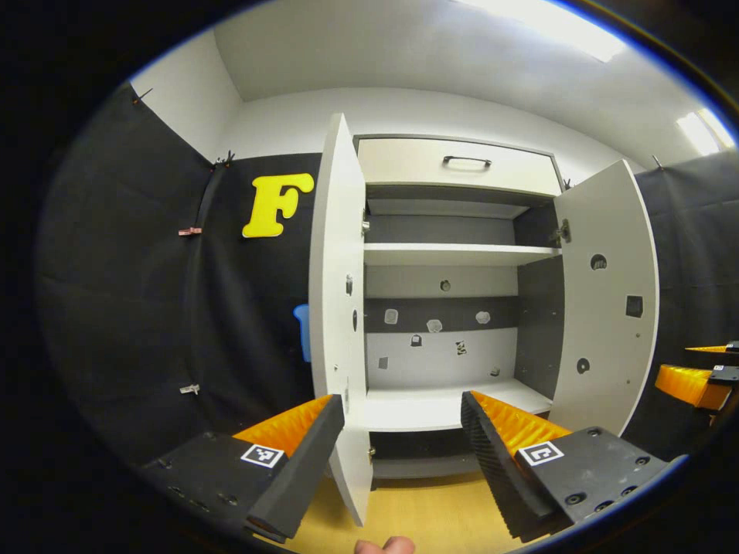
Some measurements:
**How far into the scene is the spot at pixel column 480, row 150, counting from the camera?**
approx. 19.4 in

**Distance from the drawer near column 459, row 163 to the spot at pixel column 218, row 297?**
approx. 38.0 in

**What's the difference between how far the spot at pixel column 526, row 309 is and how far the spot at pixel column 503, row 184 is from the camera?**
approx. 7.0 in

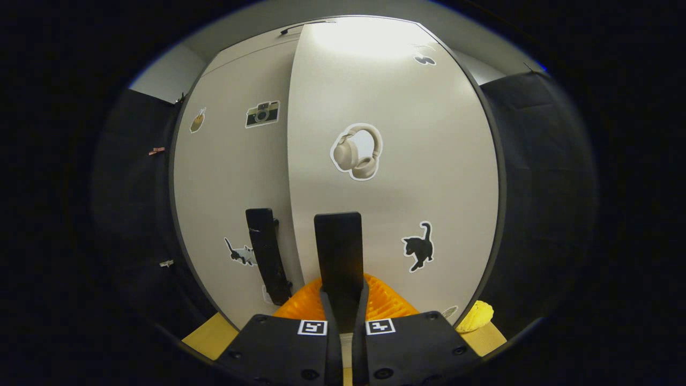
**How far into the scene is the stickers near column 357, row 151, counting from the camera?**
approx. 5.4 in

**Distance from the spot at pixel column 281, row 108 to the stickers near column 357, row 151?**
approx. 5.7 in

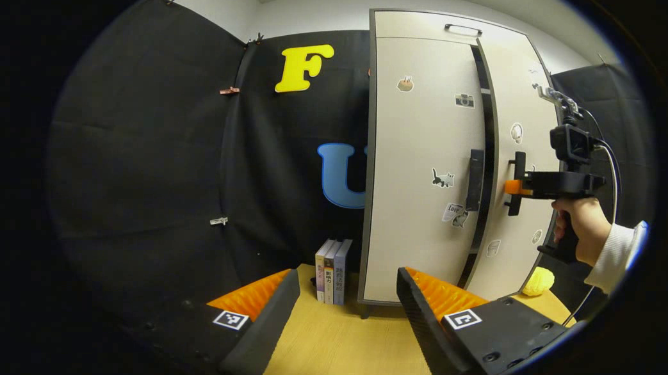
**How far into the scene is the shoe cabinet near column 425, row 154, counting from the camera?**
approx. 15.8 in

**Distance from the books near column 330, row 271 to the spot at pixel column 360, row 221?**
approx. 12.6 in

